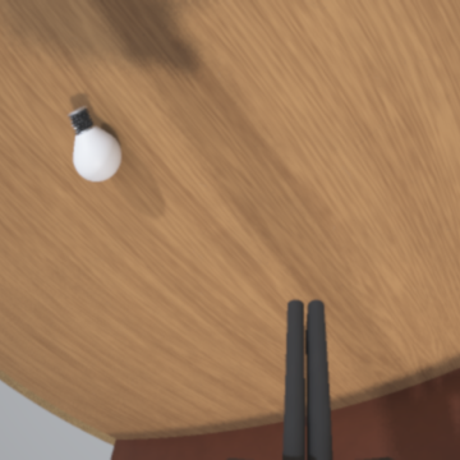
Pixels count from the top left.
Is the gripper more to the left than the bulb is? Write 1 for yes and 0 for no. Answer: 0
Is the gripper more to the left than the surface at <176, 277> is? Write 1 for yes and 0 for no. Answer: 0
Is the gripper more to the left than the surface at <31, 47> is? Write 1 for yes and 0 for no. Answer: 0
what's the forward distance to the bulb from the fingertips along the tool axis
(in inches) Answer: 5.1 in
